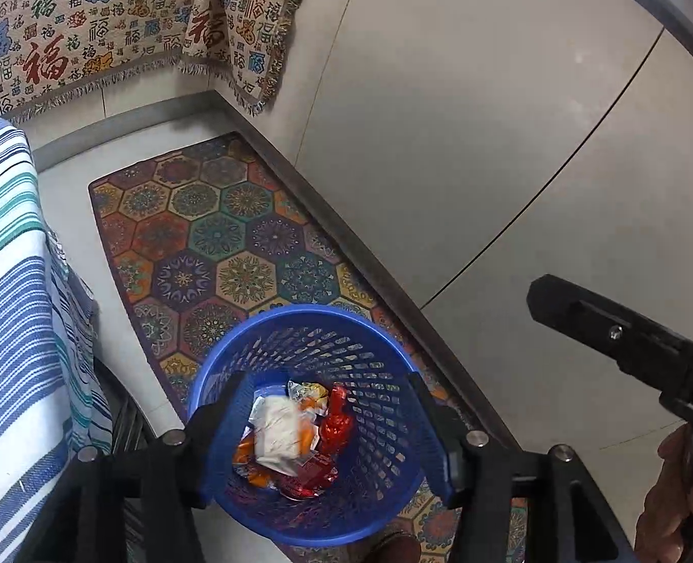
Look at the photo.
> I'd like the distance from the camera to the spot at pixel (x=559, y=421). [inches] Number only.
16.2
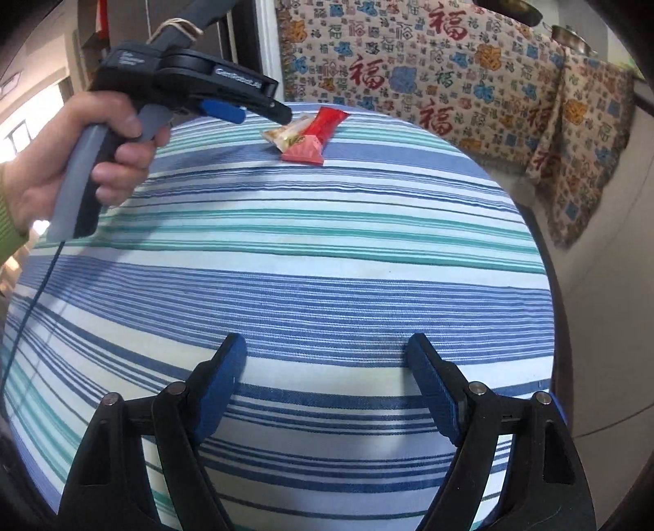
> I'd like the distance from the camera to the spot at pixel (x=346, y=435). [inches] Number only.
3.7
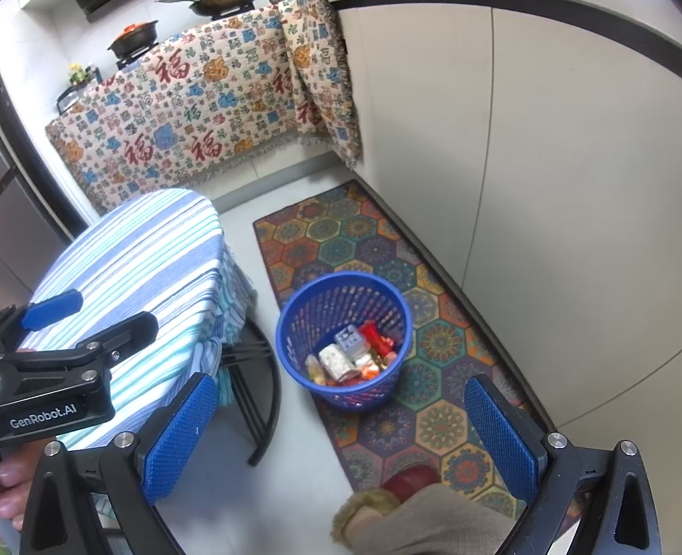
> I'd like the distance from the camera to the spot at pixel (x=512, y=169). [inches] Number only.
14.9
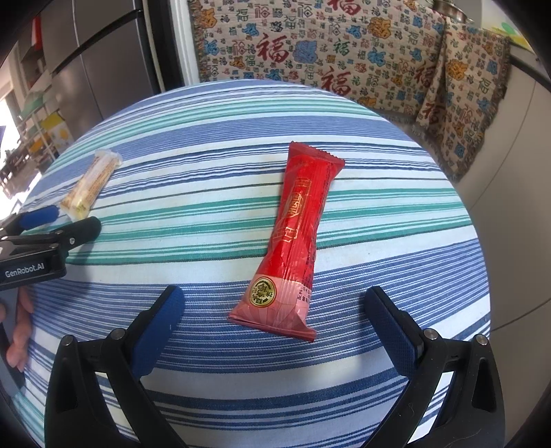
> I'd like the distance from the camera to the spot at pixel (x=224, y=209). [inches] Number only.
5.8
